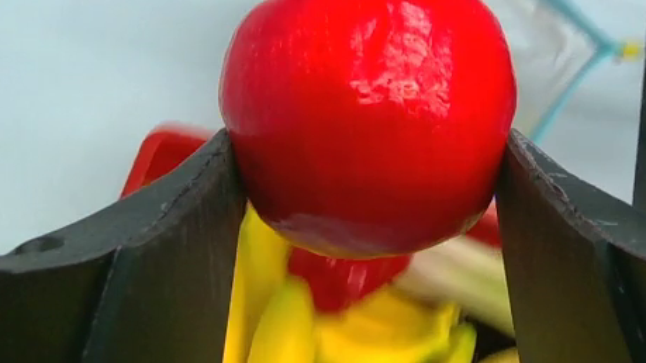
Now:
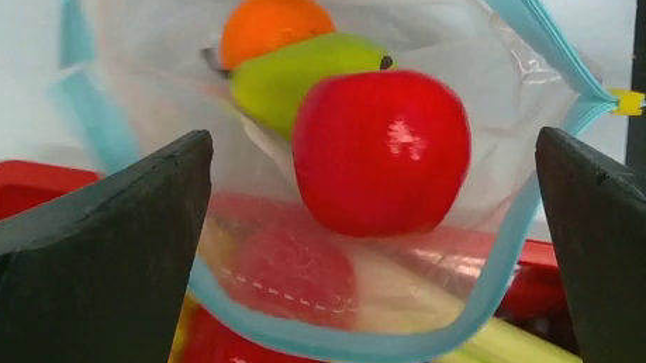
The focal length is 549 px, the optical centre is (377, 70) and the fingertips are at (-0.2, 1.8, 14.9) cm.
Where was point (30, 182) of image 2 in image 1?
[181, 139]
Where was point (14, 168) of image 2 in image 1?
[173, 128]
